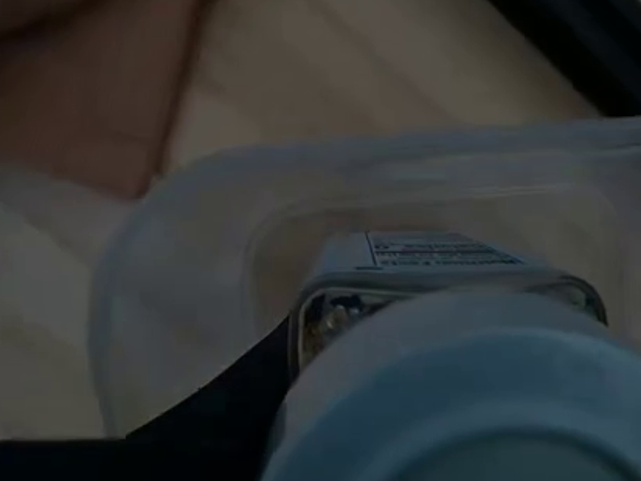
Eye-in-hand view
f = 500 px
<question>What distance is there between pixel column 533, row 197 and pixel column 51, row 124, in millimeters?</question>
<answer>The distance is about 132mm.</answer>
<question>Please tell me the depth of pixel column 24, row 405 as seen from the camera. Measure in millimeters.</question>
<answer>Roughly 150mm from the viewpoint.</answer>
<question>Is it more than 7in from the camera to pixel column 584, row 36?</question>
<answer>Nope</answer>
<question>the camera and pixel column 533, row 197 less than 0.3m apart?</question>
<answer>Yep</answer>
